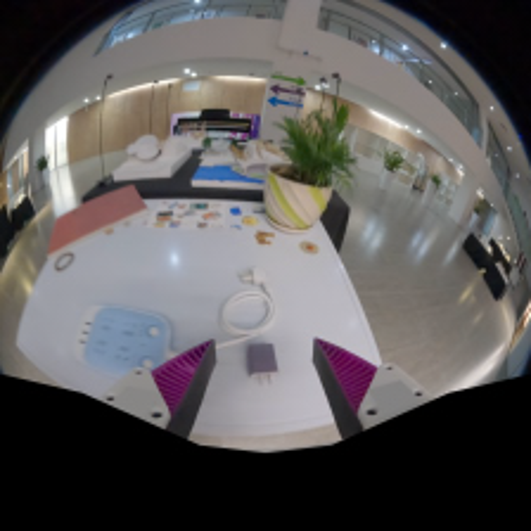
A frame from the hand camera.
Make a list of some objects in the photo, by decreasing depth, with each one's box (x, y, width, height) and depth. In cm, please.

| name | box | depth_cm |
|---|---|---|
| potted green plant | [379, 149, 26, 41] | 362.3 |
| sticker sheet | [147, 199, 81, 31] | 55.3 |
| potted green plant | [263, 97, 93, 135] | 44.7 |
| dark gray power adapter | [247, 344, 30, 38] | 26.7 |
| light blue power strip | [78, 306, 93, 69] | 22.4 |

